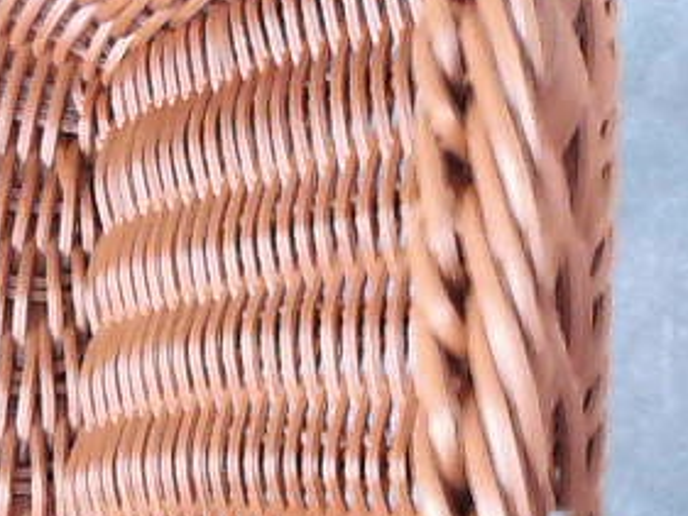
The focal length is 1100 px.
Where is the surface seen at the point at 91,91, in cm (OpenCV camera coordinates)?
(-6.1, -4.1, 29.0)

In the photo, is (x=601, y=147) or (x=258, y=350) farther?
(x=258, y=350)

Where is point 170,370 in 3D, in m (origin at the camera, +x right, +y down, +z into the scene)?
(-0.038, 0.025, 0.253)

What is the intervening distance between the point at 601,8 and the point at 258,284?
0.102 metres

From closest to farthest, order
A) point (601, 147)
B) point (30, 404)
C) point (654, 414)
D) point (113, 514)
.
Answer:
point (601, 147)
point (113, 514)
point (30, 404)
point (654, 414)

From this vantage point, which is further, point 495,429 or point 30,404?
point 30,404

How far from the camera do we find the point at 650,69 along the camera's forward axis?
0.425 meters

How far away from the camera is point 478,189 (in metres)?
0.119

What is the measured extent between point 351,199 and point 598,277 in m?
0.081

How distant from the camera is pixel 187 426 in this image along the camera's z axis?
0.244m

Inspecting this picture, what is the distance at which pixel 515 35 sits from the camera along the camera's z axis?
0.121m

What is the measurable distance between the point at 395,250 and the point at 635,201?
214mm

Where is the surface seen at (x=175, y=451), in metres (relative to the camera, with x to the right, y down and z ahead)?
(-0.037, 0.042, 0.245)

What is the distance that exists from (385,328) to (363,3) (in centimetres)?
7.4

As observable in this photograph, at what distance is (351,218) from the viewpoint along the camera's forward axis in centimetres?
22.9

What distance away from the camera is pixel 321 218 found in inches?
9.22

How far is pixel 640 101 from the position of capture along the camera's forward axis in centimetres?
42.2

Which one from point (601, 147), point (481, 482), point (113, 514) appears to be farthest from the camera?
point (113, 514)

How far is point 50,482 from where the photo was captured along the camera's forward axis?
0.271m

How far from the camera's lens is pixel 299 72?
0.821 feet

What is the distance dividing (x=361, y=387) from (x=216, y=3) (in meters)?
0.107
